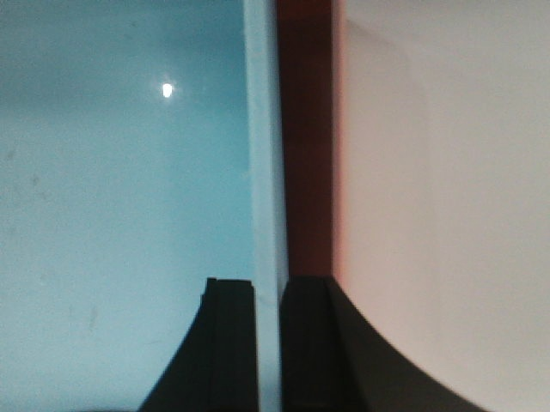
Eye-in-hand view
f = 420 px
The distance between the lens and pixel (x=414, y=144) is 8.7 inches.
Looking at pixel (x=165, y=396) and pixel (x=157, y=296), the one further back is pixel (x=157, y=296).
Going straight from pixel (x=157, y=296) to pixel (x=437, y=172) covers 6.0 inches.
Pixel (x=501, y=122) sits 8.3 inches from the camera.
